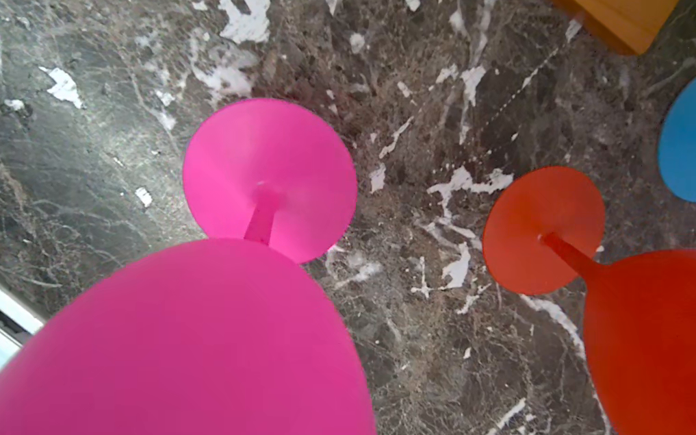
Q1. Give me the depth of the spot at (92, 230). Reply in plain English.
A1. In this image, the depth of the spot at (92, 230) is roughly 23.5cm.

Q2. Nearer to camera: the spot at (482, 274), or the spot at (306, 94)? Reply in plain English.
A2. Of the spot at (482, 274) and the spot at (306, 94), the camera is closer to the spot at (306, 94).

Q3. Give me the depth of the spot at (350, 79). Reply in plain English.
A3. The spot at (350, 79) sits 22.5cm from the camera.

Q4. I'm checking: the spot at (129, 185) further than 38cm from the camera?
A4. No.

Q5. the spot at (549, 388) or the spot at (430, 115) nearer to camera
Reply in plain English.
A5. In this photo, of the spot at (549, 388) and the spot at (430, 115), the one closer to the camera is the spot at (430, 115).

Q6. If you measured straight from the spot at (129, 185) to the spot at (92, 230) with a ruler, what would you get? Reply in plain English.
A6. The spot at (129, 185) and the spot at (92, 230) sit about 2.9cm from each other.

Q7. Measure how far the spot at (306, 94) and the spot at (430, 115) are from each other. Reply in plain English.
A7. A string stretched from the spot at (306, 94) to the spot at (430, 115) would measure 6.3cm.

